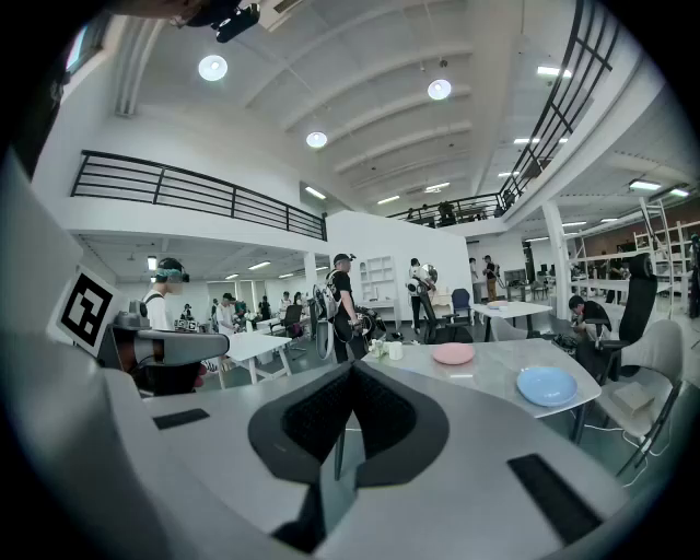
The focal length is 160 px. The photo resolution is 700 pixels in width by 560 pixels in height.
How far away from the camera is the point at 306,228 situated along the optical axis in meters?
5.188

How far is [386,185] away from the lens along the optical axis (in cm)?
755.0

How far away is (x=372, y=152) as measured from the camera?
5.326m

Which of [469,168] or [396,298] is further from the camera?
[469,168]

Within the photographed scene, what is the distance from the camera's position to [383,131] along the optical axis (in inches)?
177.39

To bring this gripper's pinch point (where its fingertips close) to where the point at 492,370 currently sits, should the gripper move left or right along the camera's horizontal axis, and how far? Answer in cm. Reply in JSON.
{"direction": "right", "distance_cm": 65.1}

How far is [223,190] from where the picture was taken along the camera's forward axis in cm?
269.2

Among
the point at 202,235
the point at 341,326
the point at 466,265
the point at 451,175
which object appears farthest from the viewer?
the point at 451,175

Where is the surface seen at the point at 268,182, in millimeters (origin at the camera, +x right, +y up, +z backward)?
(-2336, 2739, -3822)

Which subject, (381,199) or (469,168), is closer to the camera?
(469,168)

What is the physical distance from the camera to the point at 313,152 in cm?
527.6

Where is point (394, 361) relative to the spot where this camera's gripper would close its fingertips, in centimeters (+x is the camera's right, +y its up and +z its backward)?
(24.9, -42.2, -80.6)

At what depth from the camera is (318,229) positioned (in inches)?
214.77

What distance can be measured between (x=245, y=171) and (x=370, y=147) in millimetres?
4527

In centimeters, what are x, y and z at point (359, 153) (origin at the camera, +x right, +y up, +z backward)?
(21.9, 504.7, -552.3)

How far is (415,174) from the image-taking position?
6.661 meters

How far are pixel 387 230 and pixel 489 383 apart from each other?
173.47 inches

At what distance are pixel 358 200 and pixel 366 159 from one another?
2559mm

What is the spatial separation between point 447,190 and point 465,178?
1.083m

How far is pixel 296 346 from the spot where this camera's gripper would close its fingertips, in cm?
405.2

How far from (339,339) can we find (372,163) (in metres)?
7.072

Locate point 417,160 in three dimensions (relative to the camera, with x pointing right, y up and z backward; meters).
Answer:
(2.655, 5.093, -5.725)

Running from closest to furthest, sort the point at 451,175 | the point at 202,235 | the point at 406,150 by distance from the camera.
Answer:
the point at 202,235 < the point at 406,150 < the point at 451,175

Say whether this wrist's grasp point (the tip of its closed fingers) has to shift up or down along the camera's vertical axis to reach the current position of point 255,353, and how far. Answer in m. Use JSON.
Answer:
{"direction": "down", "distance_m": 0.565}

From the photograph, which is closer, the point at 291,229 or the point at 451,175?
the point at 291,229

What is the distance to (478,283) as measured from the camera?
15.575ft

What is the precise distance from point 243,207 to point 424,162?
6.916 meters
